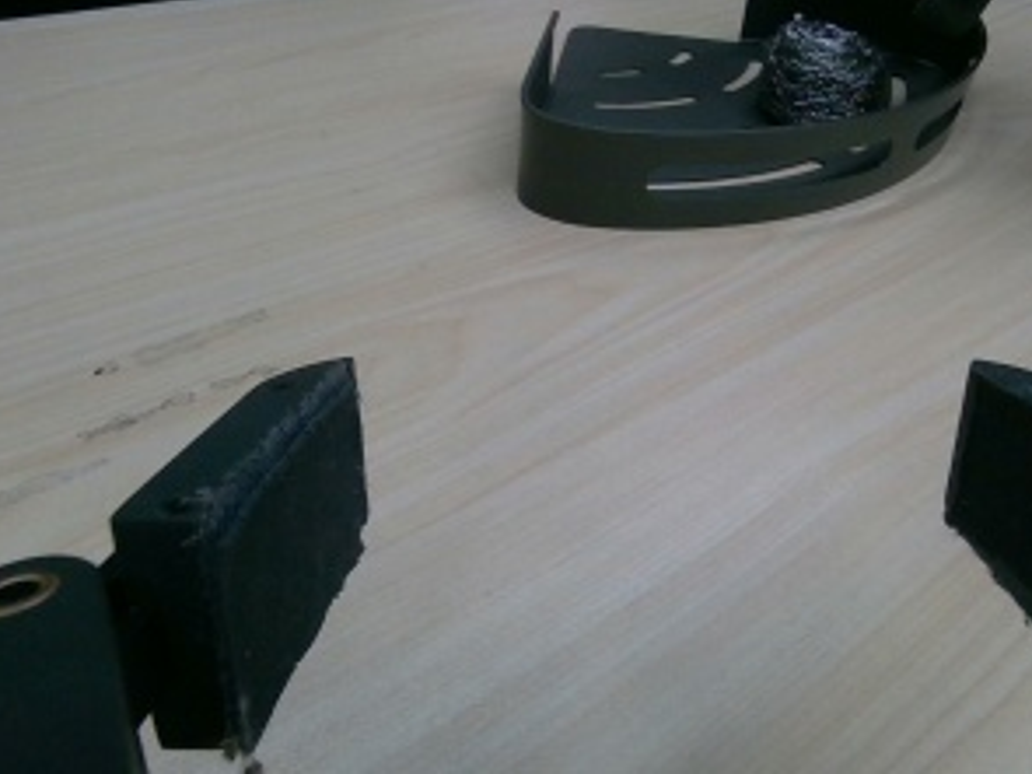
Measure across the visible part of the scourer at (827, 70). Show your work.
True size ~ 6.0 cm
Edges: (764, 70), (890, 70)
Size in pixels = 890 - 764 = 126 px
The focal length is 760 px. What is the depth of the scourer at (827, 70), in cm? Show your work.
Distance from the camera = focal length * true size / size in pixels = 760 * 6.0 / 126 = 36.2 cm
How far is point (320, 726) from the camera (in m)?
0.15
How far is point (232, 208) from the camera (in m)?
0.29
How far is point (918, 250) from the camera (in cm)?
30.2
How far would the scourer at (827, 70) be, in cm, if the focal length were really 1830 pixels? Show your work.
Distance from the camera = focal length * true size / size in pixels = 1830 * 6.0 / 126 = 87.1 cm
